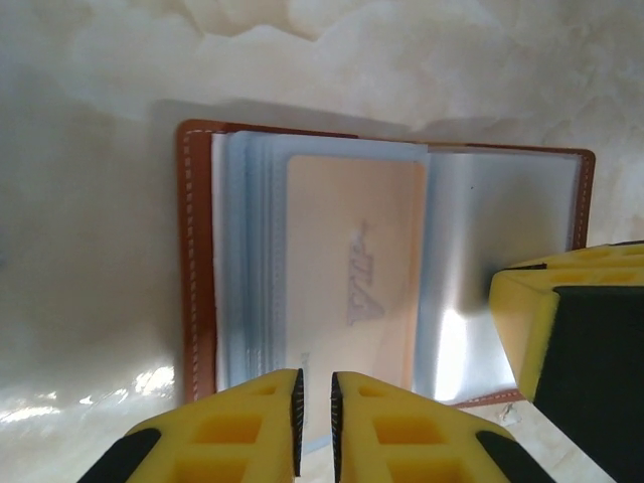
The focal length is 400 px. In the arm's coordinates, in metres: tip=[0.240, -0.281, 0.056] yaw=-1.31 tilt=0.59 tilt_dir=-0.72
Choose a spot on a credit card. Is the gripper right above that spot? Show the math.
Credit card: pixel (352, 272)
Going straight down, the gripper lands at: (280, 354)
Offset right in the picture ≈ 0.025 m
Offset up in the picture ≈ 0.022 m
Picture right, in the arm's axes = (cos(yaw), sin(yaw)) = (cos(-1.31), sin(-1.31)) = (0.258, -0.966)
Picture up, in the arm's axes = (-sin(yaw), cos(yaw)) = (0.966, 0.258)
Move = offset right × picture right + offset up × picture up = 0.025 × (0.258, -0.966) + 0.022 × (0.966, 0.258) = (0.028, -0.018) m
New position = tip + move = (0.240, -0.281) + (0.028, -0.018) = (0.268, -0.299) m
Length of the move = √(0.028² + (-0.018)²) = 0.033 m
Lined up (within 0.02 m)? 0.033 ≥ 0.02, so no
